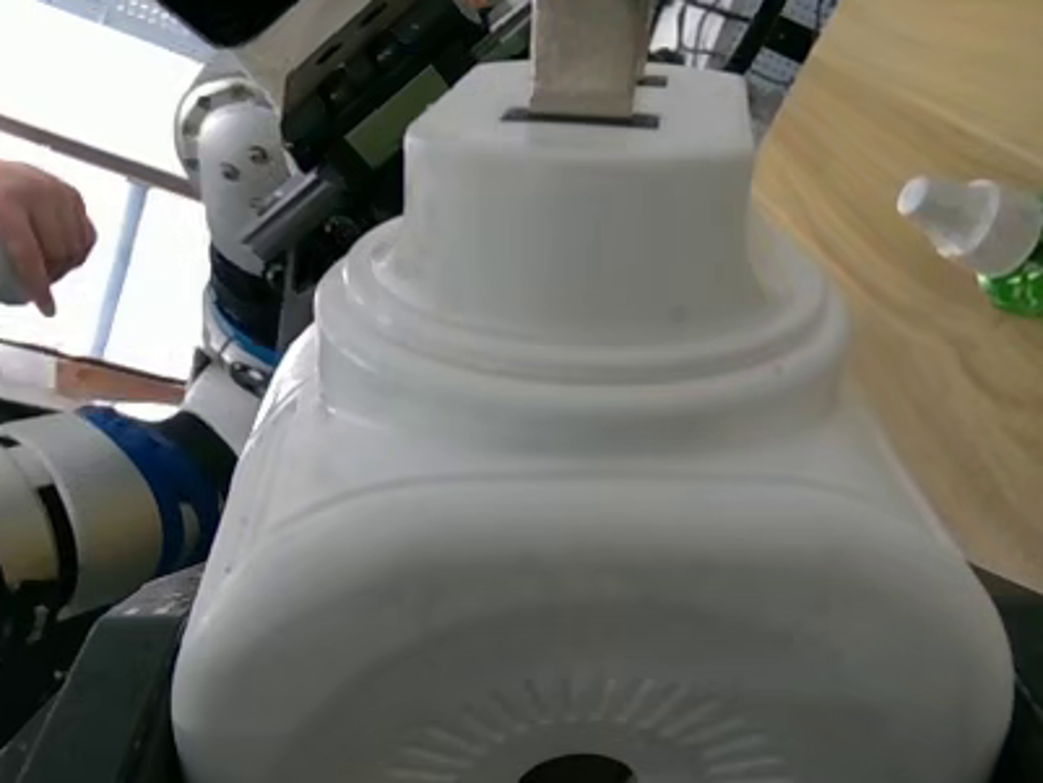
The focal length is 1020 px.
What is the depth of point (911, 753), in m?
0.066
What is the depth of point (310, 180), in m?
0.171
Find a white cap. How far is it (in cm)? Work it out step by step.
Position in the image: (984, 225)
Edges: (897, 201), (1037, 243)
Size in pixels = sqrt((1037 - 897)^2 + (243 - 201)^2) = 146 px
Actual size: about 4.8 cm
Depth = focal length * actual size / size in pixels = 1020 * 4.8 / 146 = 33.5 cm
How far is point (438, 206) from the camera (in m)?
0.063
